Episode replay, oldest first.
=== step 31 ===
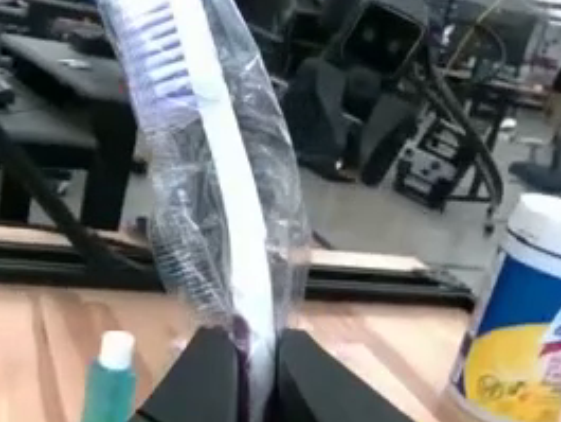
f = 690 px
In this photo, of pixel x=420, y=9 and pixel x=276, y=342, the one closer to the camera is pixel x=276, y=342.
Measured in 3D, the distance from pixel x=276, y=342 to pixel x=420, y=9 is 0.415 m.
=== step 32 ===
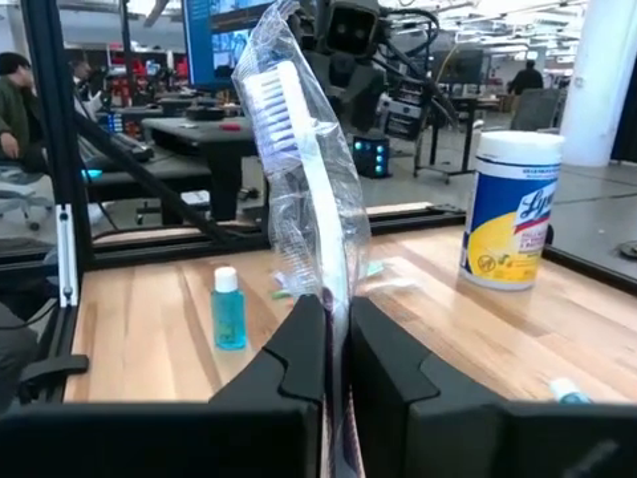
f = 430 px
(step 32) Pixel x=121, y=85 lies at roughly 4.504 m from the camera.
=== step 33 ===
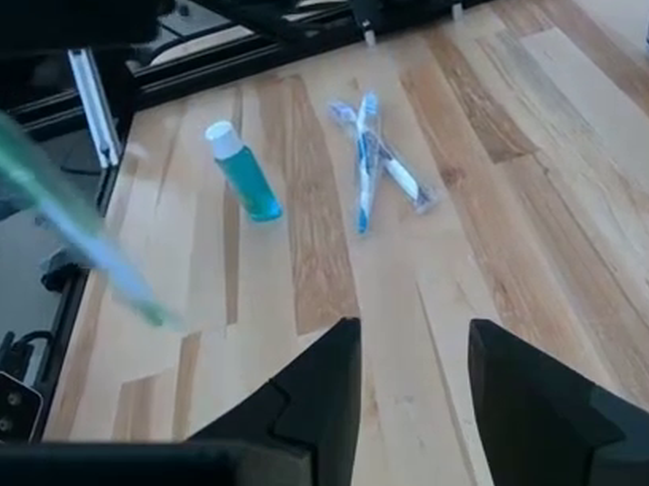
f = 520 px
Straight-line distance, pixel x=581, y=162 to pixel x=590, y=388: 0.368 m.
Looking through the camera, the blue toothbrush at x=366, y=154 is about 0.455 m away.
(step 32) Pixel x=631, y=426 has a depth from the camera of 0.036 m.
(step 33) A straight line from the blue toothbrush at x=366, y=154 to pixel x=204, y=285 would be 0.176 m long.
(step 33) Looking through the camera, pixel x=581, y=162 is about 0.388 m away.
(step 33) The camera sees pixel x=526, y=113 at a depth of 0.449 m.
